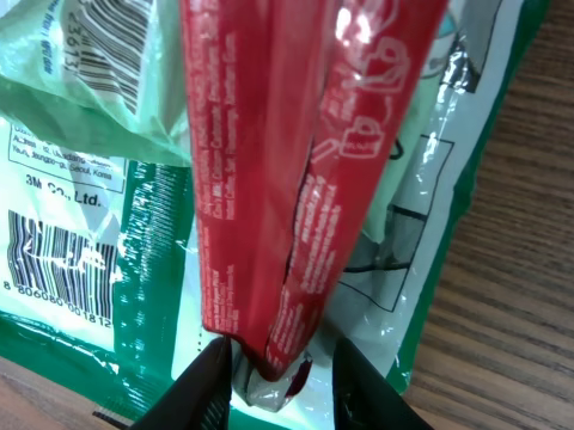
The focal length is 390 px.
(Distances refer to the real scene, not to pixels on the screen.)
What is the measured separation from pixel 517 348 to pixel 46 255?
0.436 feet

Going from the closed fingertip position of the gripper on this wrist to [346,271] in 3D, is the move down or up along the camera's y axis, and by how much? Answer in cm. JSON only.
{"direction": "up", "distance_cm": 2.2}

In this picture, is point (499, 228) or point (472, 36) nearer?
point (472, 36)

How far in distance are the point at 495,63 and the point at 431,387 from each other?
0.084 m

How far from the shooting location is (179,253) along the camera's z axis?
106 mm

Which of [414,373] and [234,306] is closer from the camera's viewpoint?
[234,306]

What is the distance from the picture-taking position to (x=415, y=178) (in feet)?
0.244

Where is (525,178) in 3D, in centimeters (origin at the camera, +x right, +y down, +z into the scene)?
(5.2, -0.8, 8.4)

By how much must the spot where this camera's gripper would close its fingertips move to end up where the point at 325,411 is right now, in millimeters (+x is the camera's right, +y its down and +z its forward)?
(12, 20, 13)

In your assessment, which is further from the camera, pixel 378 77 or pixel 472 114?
pixel 472 114

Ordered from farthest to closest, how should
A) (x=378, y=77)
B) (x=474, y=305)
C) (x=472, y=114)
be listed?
(x=474, y=305) → (x=472, y=114) → (x=378, y=77)

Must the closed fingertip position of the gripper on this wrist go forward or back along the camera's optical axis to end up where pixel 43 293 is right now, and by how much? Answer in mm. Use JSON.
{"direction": "forward", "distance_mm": 28}

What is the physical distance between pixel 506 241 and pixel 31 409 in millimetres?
210

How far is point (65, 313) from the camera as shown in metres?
0.123

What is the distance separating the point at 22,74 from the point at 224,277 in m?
0.050

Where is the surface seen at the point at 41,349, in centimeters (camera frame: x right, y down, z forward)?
(-8.5, 4.7, 13.2)

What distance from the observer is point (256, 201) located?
0.218ft

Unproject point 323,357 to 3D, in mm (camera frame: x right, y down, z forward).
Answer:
(9, 37, 100)

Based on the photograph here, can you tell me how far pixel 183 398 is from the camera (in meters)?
0.064

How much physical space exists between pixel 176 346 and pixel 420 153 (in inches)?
3.48

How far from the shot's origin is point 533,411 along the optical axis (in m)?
0.099

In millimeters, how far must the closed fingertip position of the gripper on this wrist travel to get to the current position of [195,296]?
30

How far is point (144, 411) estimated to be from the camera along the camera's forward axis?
125mm

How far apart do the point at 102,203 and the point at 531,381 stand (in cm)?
12.1

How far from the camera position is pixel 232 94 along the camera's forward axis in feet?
0.180

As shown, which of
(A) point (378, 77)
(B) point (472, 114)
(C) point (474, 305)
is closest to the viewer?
(A) point (378, 77)

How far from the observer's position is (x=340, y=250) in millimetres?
67
